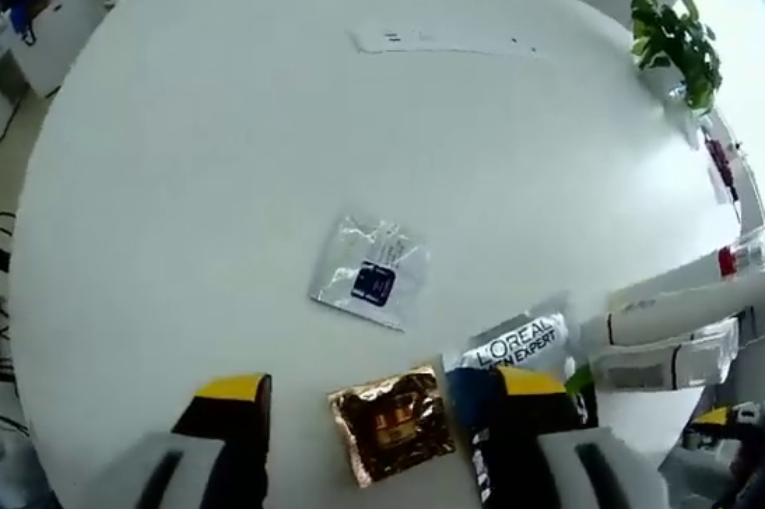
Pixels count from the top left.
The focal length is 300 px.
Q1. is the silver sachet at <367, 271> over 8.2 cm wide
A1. Nope.

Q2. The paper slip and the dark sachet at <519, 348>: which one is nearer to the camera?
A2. The dark sachet.

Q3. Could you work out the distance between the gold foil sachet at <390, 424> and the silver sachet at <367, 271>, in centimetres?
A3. 9.4 cm.

